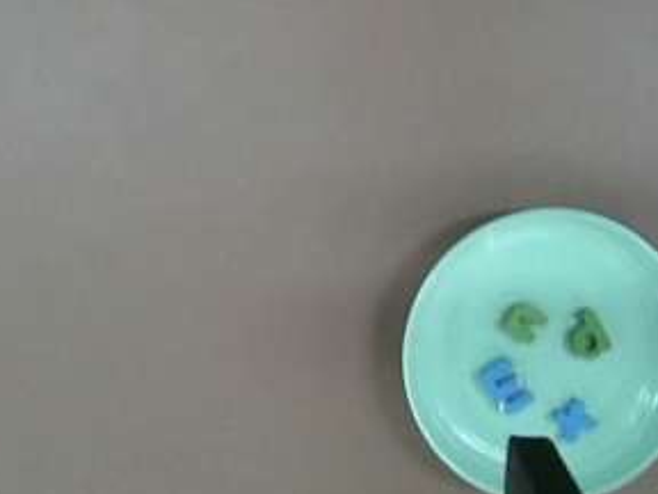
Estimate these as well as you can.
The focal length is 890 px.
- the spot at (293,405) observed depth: 25 inches.
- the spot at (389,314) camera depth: 25 inches.
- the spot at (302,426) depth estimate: 25 inches.
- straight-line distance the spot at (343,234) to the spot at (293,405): 5 inches.
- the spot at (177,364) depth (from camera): 24 inches.
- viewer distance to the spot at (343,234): 24 inches.
